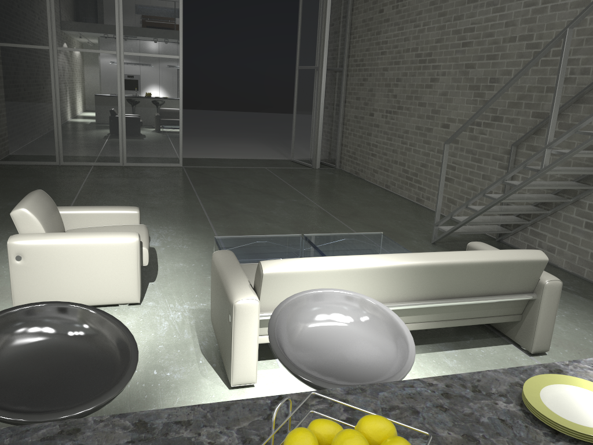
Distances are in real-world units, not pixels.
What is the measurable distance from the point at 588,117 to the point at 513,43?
2415 millimetres

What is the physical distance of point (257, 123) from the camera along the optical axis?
74.3 feet

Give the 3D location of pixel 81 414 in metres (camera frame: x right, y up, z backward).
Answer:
(-0.52, -0.46, -1.24)

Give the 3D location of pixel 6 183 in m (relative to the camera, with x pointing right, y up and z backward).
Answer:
(-4.23, 0.56, -7.49)

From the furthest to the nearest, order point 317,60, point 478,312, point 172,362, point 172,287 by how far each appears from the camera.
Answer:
1. point 317,60
2. point 172,287
3. point 478,312
4. point 172,362

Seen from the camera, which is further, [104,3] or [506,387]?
[104,3]

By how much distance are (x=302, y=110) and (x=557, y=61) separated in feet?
20.8

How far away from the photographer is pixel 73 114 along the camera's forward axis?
29.9 feet

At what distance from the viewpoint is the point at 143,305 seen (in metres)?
3.74

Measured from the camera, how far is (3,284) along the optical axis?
13.0 ft

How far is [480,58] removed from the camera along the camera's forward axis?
20.6ft

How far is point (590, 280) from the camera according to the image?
4.79 meters

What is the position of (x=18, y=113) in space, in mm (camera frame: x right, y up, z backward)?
(-4800, 1887, -8877)

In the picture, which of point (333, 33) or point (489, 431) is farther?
point (333, 33)

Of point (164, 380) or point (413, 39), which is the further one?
point (413, 39)

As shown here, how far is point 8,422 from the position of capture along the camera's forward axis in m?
1.18

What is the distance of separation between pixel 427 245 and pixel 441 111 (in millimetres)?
2388

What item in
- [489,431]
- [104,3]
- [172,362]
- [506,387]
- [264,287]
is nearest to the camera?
[489,431]

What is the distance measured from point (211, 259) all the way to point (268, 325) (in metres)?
3.31

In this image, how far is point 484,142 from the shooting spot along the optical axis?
20.5 feet

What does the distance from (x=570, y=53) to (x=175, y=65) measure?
669 centimetres

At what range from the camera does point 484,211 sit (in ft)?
16.0

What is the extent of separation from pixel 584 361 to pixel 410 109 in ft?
23.2
